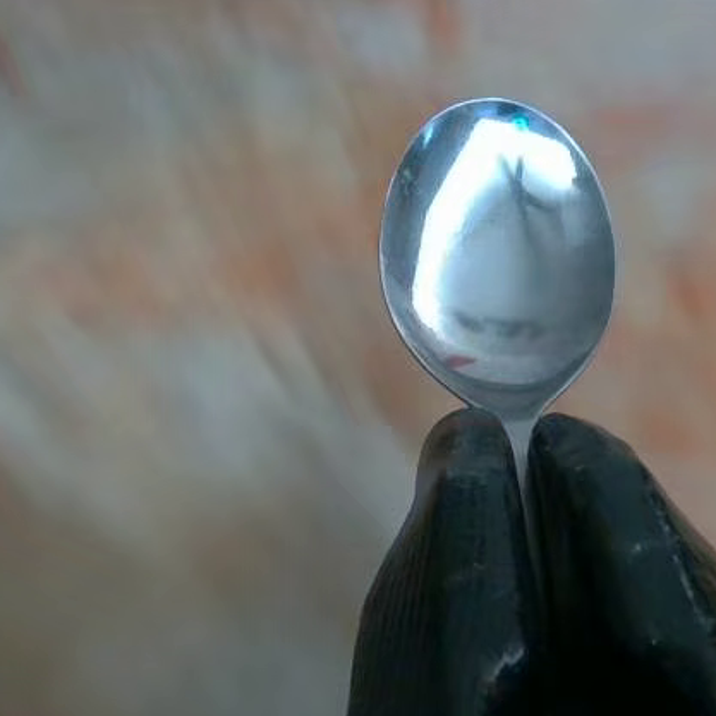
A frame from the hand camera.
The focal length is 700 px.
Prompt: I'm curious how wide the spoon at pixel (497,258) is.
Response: 4.2 cm.

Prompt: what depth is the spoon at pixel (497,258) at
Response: 12.0 cm.

